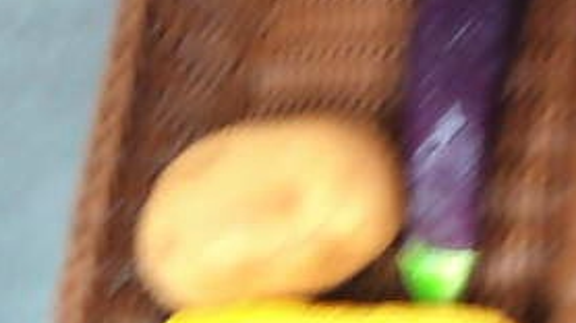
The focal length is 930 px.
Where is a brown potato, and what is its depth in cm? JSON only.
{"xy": [278, 206], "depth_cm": 29.4}
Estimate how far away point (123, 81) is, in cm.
33.1
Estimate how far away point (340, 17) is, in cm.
36.7
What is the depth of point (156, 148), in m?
0.343
